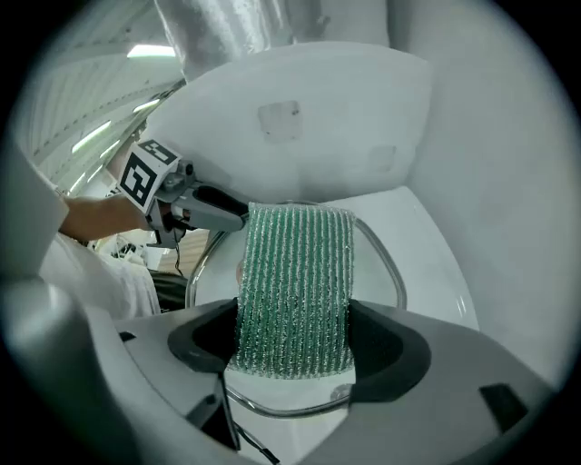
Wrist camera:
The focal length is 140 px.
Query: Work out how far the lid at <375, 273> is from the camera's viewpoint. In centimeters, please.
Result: Depth: 16.8 cm.
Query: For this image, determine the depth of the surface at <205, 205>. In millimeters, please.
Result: 169 mm.
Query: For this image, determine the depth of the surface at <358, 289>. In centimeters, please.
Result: The surface at <358, 289> sits about 16.6 cm away.
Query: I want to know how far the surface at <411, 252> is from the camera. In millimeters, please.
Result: The depth is 166 mm.
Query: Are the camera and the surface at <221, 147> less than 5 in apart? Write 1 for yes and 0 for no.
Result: 0
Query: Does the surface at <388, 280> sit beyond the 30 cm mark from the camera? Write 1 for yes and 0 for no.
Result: 0
